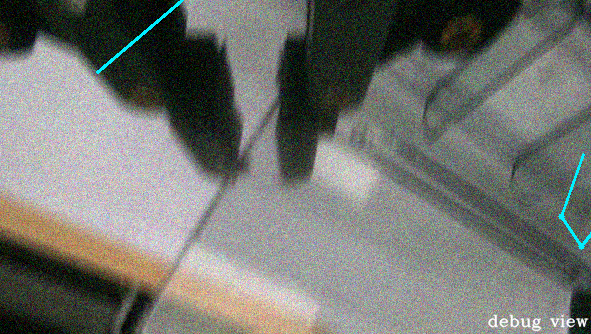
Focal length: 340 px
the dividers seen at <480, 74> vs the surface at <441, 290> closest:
The dividers seen at <480, 74>
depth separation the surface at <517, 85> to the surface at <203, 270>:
12.3 centimetres
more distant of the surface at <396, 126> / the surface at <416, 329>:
The surface at <416, 329>
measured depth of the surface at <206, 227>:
22.9 centimetres
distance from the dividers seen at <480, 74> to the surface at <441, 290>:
17.3 centimetres
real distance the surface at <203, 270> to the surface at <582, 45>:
25.8 centimetres
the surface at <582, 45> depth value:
12.9 centimetres
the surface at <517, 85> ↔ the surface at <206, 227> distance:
19.0 centimetres
